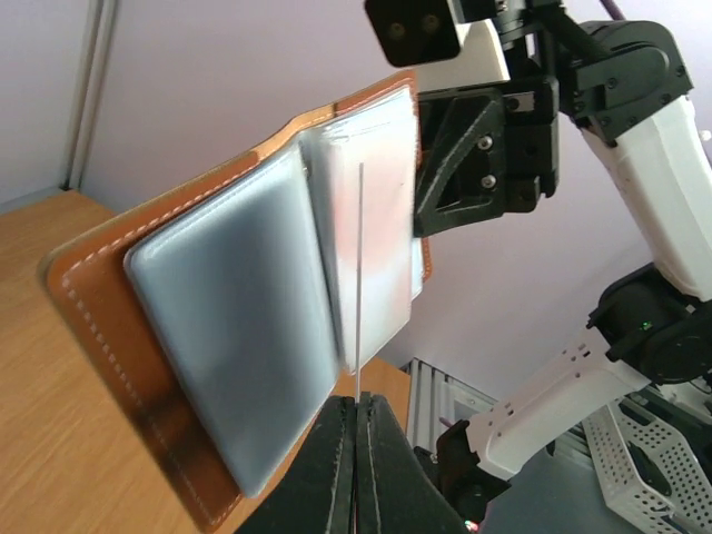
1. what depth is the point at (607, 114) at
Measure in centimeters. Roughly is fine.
29 centimeters
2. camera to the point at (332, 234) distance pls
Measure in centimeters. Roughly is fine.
15 centimeters
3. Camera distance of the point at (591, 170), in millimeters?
641 millimeters
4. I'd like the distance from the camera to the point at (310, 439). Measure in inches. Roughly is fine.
3 inches
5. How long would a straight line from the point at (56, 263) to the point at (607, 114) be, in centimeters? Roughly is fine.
32 centimeters
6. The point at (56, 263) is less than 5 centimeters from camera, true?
no
